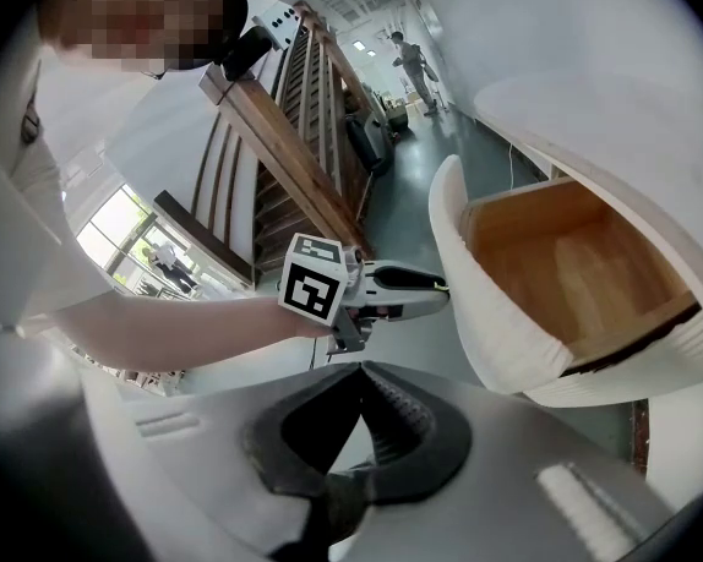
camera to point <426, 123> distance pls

About 2.44 m

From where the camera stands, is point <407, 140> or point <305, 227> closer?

Point <305, 227>

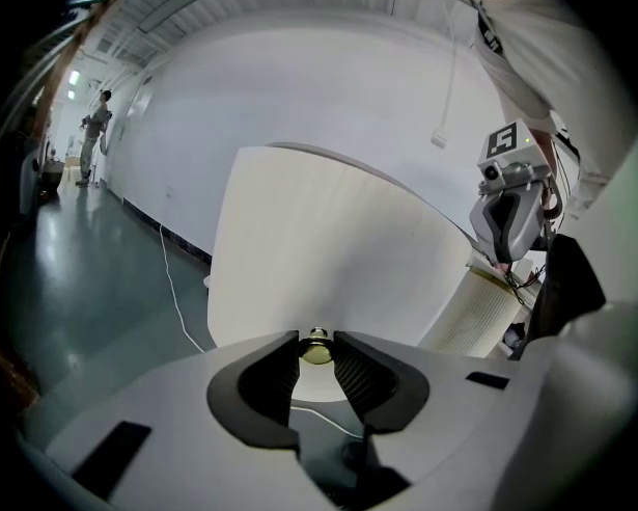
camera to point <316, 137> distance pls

About 0.77 m

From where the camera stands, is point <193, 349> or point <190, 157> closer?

Point <193, 349>

